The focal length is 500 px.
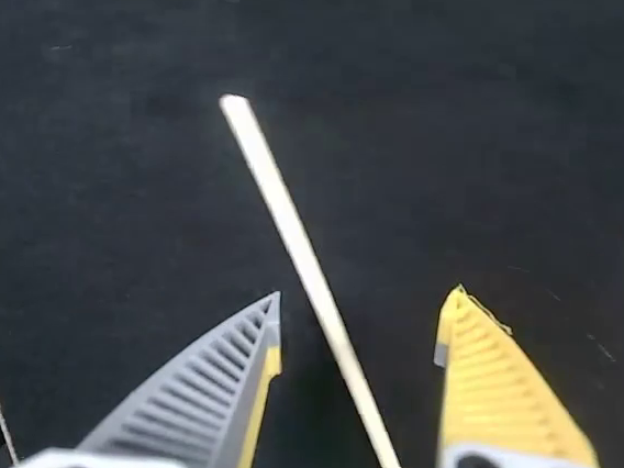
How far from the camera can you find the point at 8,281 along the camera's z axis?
16.8 cm

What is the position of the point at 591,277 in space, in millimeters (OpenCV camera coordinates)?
(95, 15, 170)

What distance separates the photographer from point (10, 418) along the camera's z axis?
0.577 feet

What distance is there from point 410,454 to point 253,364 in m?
0.103

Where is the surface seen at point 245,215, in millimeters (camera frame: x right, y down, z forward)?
(-22, -6, 165)

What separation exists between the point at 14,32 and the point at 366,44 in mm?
109

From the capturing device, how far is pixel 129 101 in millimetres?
159

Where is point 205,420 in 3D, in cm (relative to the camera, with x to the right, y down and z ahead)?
(-1.9, 3.3, 8.8)

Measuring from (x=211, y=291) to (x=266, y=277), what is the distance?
0.063 feet

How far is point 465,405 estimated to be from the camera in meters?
0.093

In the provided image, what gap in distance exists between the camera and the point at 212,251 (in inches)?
6.58

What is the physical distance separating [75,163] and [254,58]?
67mm

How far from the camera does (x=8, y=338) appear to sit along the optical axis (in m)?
0.171

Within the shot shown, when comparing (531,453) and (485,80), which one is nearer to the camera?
(531,453)

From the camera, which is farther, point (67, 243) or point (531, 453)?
point (67, 243)

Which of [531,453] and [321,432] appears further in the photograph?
[321,432]

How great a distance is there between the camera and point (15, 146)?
16.0cm

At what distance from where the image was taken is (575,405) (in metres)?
0.176

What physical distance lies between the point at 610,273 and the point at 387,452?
9.9 cm

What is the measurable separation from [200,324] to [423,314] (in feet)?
0.250

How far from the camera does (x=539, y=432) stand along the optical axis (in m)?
0.086
